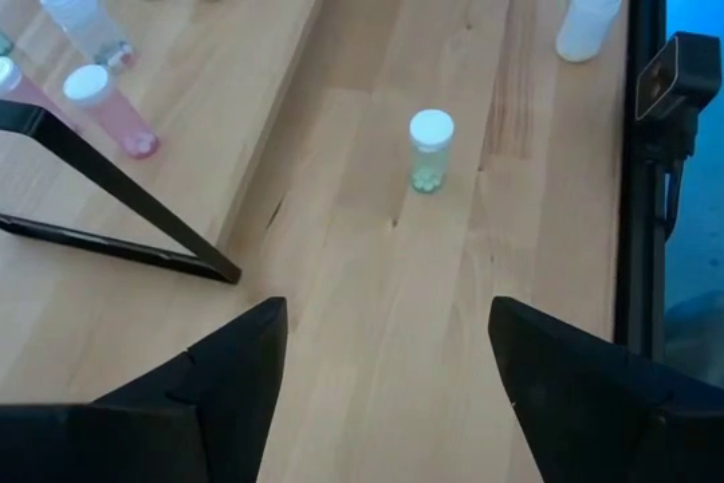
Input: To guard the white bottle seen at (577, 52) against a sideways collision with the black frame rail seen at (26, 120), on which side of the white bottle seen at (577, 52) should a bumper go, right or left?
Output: left
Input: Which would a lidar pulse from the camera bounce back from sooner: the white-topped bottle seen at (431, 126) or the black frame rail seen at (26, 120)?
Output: the black frame rail
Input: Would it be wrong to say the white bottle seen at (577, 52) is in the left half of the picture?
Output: yes
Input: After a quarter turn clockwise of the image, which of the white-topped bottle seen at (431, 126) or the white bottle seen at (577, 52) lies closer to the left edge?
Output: the white-topped bottle
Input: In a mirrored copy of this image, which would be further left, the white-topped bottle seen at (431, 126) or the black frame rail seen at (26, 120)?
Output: the white-topped bottle
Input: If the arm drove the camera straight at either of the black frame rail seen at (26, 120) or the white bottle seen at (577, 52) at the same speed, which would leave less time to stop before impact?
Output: the black frame rail
